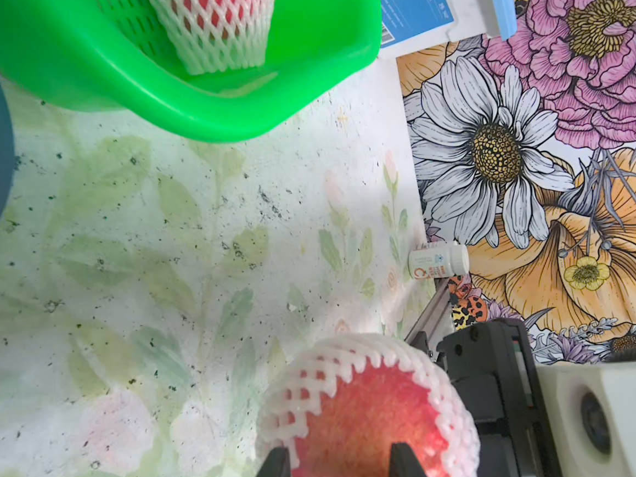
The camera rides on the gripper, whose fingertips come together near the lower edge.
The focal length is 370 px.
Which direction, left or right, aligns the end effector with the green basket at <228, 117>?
Left.
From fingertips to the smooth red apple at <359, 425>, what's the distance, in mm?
About 12 mm.
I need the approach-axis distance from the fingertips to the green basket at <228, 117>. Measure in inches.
About 2.9 in.
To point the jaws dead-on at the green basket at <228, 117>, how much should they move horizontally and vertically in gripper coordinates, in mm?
40 mm to the left, 71 mm up.
